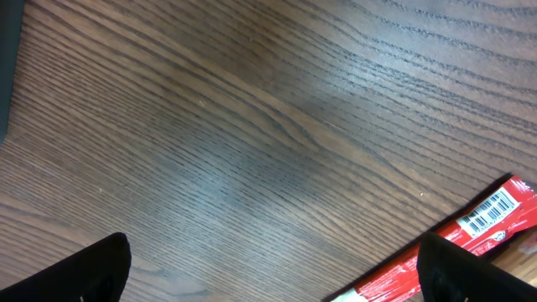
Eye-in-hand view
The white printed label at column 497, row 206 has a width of 1.5 centimetres.
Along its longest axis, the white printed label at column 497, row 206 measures 3.3 centimetres.
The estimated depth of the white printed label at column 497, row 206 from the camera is 16.4 centimetres.
